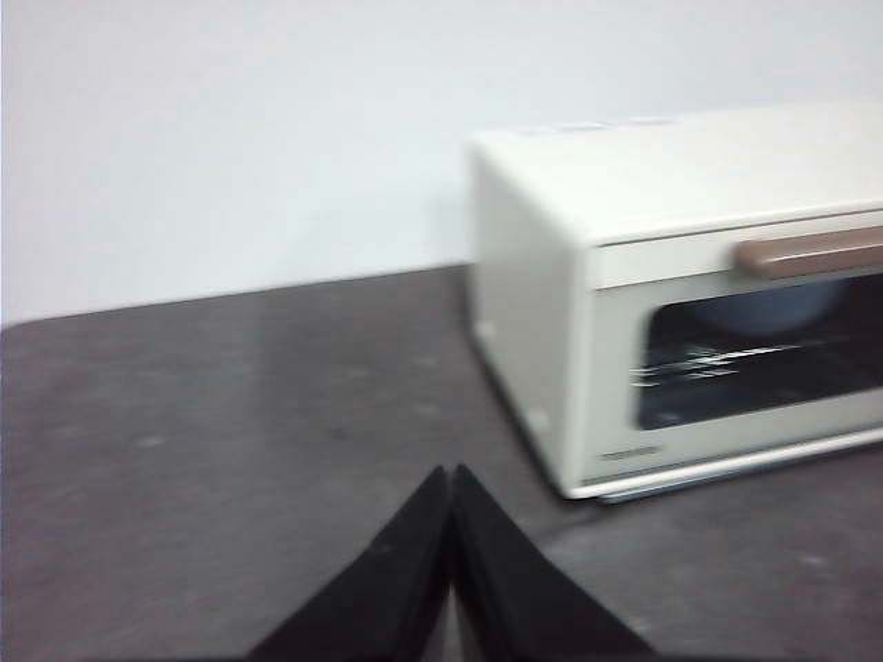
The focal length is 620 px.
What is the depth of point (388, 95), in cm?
65.8
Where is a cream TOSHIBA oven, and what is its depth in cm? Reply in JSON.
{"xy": [676, 282], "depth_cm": 32.8}
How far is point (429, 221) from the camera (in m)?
0.74
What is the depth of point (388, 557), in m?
0.09
